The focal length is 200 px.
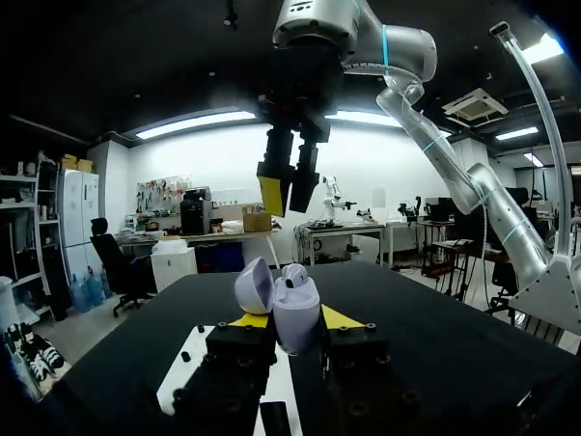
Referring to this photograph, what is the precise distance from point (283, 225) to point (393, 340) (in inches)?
113.53

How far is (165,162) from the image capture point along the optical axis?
3008 millimetres

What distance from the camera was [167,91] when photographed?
7.755ft

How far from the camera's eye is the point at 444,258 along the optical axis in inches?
103.47

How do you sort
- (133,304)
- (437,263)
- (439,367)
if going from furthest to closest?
(437,263) → (133,304) → (439,367)

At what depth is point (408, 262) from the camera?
308.4 cm

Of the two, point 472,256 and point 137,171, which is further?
point 137,171

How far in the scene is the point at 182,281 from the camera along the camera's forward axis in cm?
58.6

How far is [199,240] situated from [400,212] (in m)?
2.957

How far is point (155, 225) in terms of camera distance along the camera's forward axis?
9.442ft

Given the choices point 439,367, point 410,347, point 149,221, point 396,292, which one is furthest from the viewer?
point 149,221

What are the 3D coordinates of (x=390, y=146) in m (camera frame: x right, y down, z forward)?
(1.806, -1.348, 3.256)

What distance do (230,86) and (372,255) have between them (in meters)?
3.387

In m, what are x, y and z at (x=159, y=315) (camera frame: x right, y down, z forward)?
(-0.284, 0.203, 0.333)

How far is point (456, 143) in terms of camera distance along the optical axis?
3234mm

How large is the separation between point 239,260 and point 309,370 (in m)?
2.760

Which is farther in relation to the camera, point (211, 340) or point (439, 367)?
point (439, 367)

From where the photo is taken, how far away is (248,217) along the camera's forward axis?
96.42 inches

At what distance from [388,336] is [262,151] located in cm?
318.5

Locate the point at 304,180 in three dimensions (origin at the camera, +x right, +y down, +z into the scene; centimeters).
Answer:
(1.4, -3.8, 20.7)

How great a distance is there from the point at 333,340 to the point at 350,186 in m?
3.295

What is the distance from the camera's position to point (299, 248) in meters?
2.951

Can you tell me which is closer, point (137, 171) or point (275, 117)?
point (275, 117)
